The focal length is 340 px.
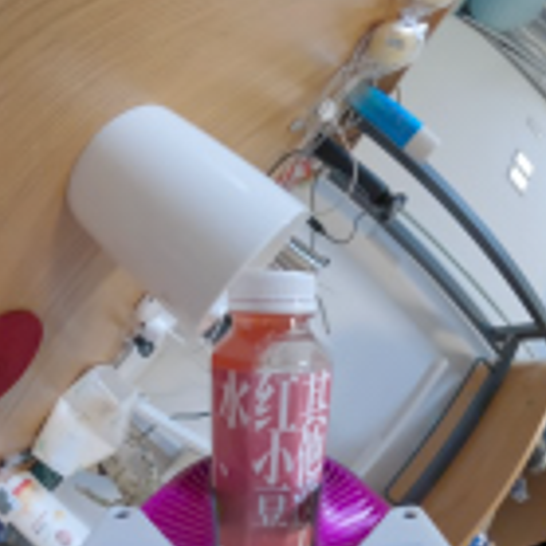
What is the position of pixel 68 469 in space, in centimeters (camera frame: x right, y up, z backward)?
(-22.0, -20.2, -27.4)

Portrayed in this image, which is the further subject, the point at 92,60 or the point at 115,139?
the point at 115,139

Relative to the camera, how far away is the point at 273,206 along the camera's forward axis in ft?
0.404

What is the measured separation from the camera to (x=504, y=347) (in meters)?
0.513

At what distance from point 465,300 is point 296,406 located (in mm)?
607

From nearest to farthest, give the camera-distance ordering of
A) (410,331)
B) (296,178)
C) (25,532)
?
(25,532), (296,178), (410,331)

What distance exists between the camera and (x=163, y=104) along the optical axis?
146 millimetres

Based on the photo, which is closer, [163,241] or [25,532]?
[163,241]

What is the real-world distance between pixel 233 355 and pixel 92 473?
1.422 feet

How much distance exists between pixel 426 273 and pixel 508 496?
0.523 m

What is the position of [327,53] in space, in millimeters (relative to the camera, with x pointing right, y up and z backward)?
(47, 189, -244)

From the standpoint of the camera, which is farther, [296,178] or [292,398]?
[296,178]

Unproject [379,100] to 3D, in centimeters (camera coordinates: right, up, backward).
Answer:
(12.6, 21.0, -35.9)

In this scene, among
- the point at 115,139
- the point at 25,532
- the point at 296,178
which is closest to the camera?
the point at 115,139

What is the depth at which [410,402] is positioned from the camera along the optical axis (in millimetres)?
470

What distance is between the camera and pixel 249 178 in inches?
5.01

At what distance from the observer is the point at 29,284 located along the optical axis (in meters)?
0.146

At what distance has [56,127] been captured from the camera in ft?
0.327

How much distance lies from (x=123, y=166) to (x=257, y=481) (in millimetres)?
124

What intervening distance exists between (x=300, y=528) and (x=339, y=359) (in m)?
0.482

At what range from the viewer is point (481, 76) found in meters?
0.824

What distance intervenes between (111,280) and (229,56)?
0.582 ft

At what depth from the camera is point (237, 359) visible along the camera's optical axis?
10.3 cm
